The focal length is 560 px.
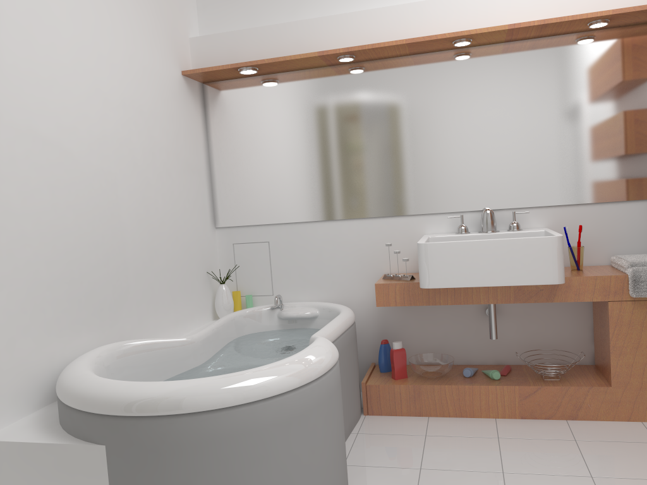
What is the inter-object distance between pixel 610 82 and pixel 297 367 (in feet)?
7.43

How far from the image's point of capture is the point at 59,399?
6.03ft

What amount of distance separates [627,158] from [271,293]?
6.90 ft

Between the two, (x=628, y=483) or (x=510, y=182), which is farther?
(x=510, y=182)

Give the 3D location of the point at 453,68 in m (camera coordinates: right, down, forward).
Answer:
(0.71, -0.95, 3.06)

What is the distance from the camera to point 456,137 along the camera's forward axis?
3091 mm

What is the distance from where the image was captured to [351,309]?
3.33m

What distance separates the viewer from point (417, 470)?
92.8 inches

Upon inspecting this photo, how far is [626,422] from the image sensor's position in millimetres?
2668

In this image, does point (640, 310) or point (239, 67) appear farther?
point (239, 67)

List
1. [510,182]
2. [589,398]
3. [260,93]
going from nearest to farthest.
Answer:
[589,398] → [510,182] → [260,93]

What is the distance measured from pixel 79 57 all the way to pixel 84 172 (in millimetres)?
478

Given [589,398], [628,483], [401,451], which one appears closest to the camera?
[628,483]

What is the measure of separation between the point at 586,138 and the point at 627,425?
1.44m

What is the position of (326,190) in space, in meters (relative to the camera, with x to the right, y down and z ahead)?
(0.02, -0.31, 3.29)

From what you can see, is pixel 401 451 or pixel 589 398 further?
pixel 589 398

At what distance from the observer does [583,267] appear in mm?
2951

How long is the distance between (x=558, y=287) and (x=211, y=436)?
1.85 meters

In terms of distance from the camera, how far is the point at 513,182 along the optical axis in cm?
304

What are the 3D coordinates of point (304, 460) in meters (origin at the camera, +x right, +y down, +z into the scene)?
(-0.06, 0.69, 1.77)

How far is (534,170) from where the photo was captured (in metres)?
3.01

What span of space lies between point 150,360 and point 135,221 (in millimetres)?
676

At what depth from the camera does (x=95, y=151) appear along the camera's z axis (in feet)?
7.82
